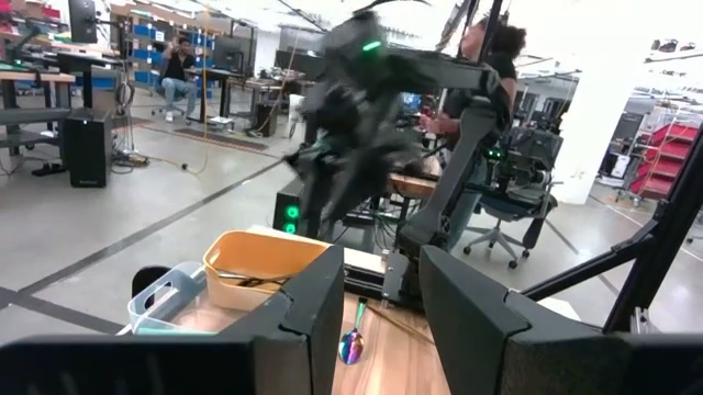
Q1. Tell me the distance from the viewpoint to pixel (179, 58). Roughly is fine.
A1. 5.3 meters.

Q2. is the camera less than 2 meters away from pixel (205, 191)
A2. Nope.

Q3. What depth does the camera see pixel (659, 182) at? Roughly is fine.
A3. 5.0 meters.

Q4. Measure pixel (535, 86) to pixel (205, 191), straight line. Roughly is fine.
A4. 4.5 meters.

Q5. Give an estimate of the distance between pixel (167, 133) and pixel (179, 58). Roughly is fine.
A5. 1.1 meters.

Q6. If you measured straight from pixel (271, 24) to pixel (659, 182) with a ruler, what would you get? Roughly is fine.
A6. 6.1 meters.

